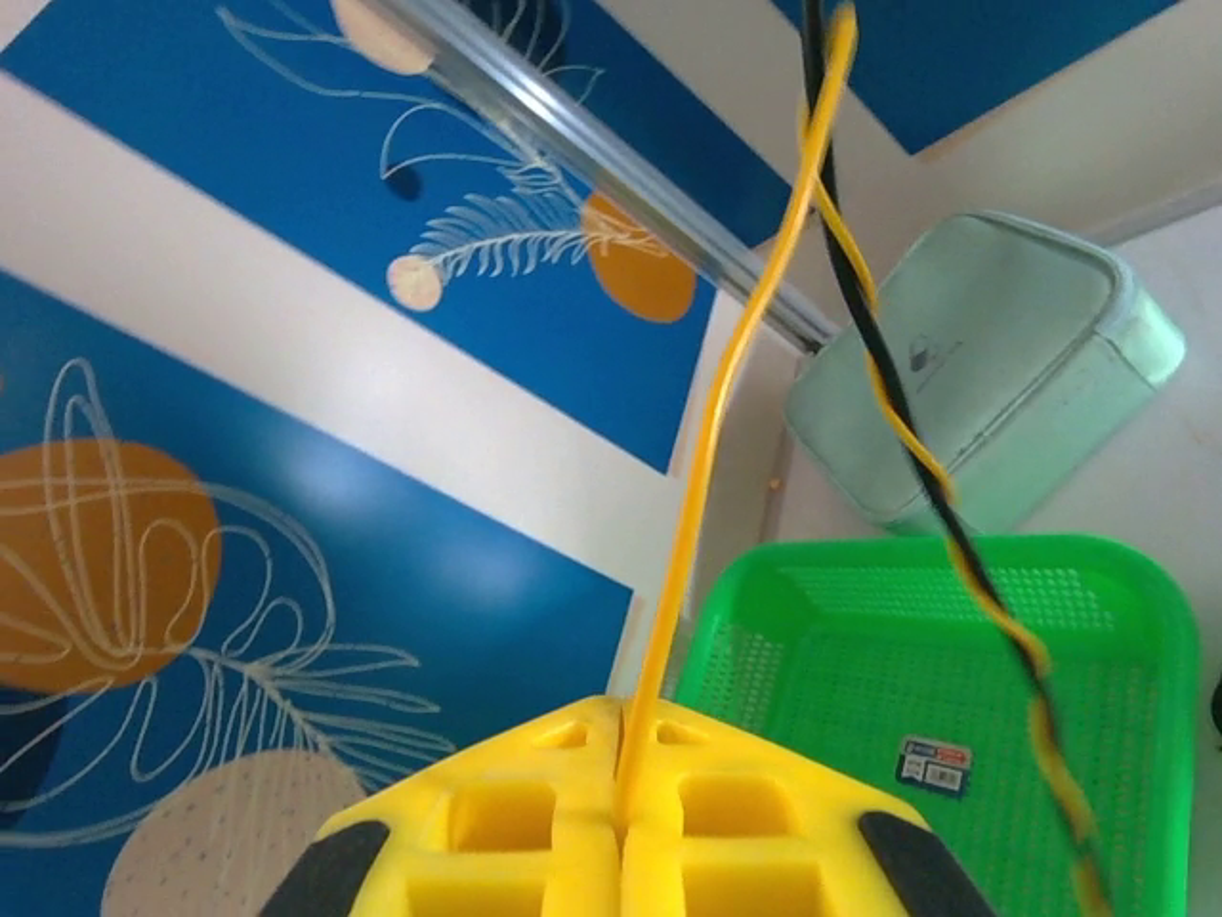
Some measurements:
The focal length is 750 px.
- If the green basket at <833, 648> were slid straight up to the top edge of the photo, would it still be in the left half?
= no
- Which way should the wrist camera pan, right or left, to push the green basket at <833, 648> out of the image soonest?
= left
